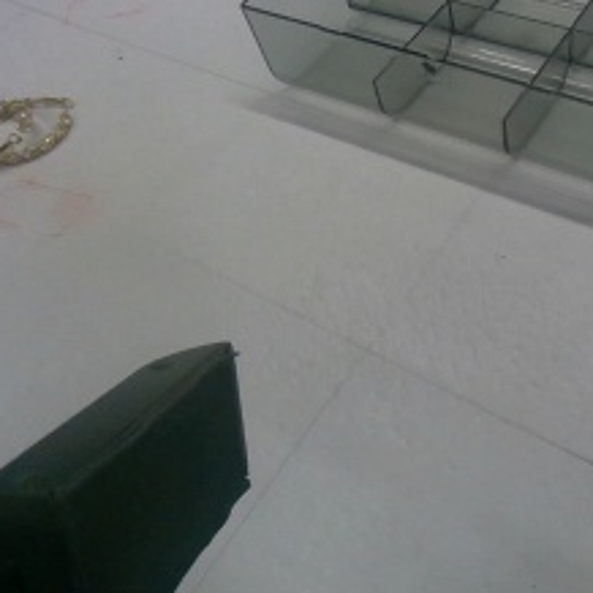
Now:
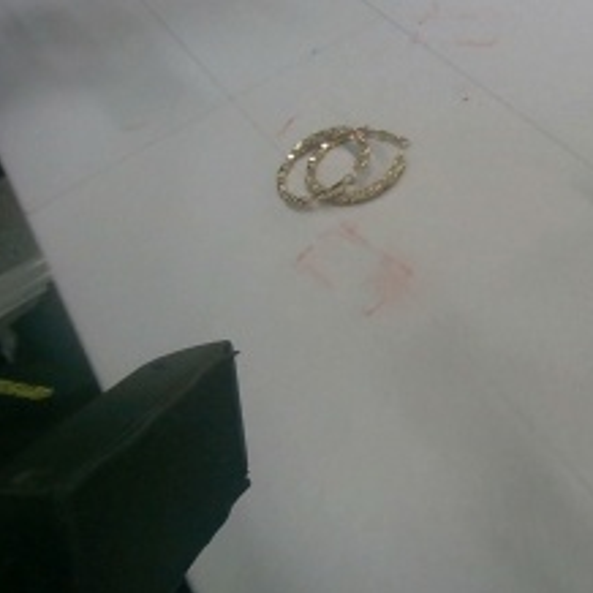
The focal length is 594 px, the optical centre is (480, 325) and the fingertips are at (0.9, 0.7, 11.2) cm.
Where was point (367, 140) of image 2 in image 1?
[31, 108]
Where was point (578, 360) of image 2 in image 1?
[239, 215]
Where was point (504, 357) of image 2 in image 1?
[180, 231]
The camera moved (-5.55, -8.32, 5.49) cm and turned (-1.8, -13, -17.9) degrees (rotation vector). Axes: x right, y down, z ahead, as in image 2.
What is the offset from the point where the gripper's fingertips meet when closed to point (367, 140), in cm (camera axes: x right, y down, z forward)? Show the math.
Match in image 1: (31, 108)
Lens distortion: small
Without the rotation = (31, 108) rotated by (1.8, 13, 17.9) degrees = (286, 18)
Disparity in y = 18 - 140 = -122 px
Pixels from centre = 18 - 325 = -307 px
Depth = (focal length × move down - pixels from centre × move ahead) / disparity = (594 × (-8.32) - (-307) × 5.49) / (-122) = (-4942.08 - (-1685.43)) / (-122) = -3256.65 / (-122) = 26.7 cm
Right of the camera = (x - centre x) × depth / focal length = (367 - 480) × 26.7 / 594 = -5.1 cm
Down from the camera = (y - centre y) × depth / focal length = (140 - 325) × 26.7 / 594 = -8.3 cm
Offset = (right, down, depth) - fingertips = (-5.1, -8.3, 26.7) - (0.9, 0.7, 11.2) = (-6.0, -9.0, 15.5) cm
Between the fingers? no
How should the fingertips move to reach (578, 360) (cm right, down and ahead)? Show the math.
Match in image 1: (239, 215)
Lens distortion: small
Without the rotation = (239, 215) rotated by (1.8, 13, 17.9) degrees = (427, 157)
Disparity in y = 157 - 360 = -203 px
Pixels from centre = 157 - 325 = -168 px
Depth = (focal length × move down - pixels from centre × move ahead) / disparity = (594 × (-8.32) - (-168) × 5.49) / (-203) = (-4942.08 - (-922.32)) / (-203) = -4019.76 / (-203) = 19.8 cm
Right of the camera = (x - centre x) × depth / focal length = (578 - 480) × 19.8 / 594 = 3.3 cm
Down from the camera = (y - centre y) × depth / focal length = (360 - 325) × 19.8 / 594 = 1.2 cm
Offset = (right, down, depth) - fingertips = (3.3, 1.2, 19.8) - (0.9, 0.7, 11.2) = (2.4, 0.5, 8.6) cm
Between the fingers? no
